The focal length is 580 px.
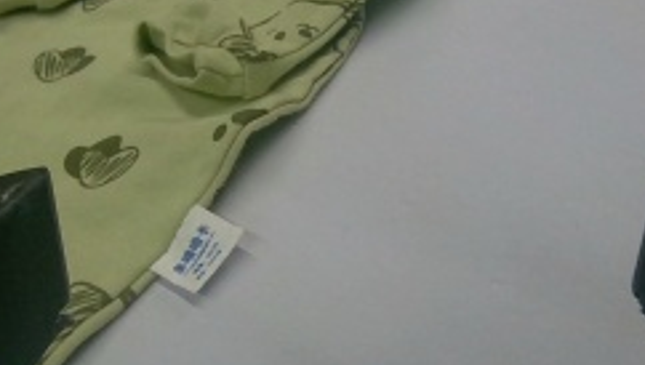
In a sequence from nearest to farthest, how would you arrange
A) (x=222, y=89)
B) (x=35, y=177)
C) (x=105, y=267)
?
1. (x=35, y=177)
2. (x=105, y=267)
3. (x=222, y=89)

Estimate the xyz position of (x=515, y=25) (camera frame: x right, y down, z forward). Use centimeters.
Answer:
(8.2, -6.7, 25.0)

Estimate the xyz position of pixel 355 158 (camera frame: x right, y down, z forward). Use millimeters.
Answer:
(12, -8, 205)

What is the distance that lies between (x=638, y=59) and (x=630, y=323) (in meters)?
0.118

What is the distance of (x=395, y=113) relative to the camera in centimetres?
22.0

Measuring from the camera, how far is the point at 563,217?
0.175m

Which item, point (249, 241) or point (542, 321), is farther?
point (249, 241)

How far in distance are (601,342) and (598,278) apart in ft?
0.065

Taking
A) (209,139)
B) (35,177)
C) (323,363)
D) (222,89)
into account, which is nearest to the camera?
(35,177)

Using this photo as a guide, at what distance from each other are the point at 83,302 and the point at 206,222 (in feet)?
0.143

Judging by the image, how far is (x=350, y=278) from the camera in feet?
0.557

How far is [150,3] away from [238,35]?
9.3 centimetres

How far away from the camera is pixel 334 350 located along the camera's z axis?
0.154m

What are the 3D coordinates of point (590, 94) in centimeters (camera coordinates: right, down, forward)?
(9.7, -3.2, 21.2)

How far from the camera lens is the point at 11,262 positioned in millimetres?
73

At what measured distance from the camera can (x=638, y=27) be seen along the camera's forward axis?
0.237 metres

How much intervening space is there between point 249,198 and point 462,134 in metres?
0.078

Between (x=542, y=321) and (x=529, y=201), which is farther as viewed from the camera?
(x=529, y=201)

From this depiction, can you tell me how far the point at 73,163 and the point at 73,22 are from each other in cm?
11.5

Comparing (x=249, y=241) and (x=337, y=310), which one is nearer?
(x=337, y=310)

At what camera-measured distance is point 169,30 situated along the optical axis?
9.62 inches

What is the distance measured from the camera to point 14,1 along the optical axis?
298mm

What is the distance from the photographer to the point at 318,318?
0.531 ft
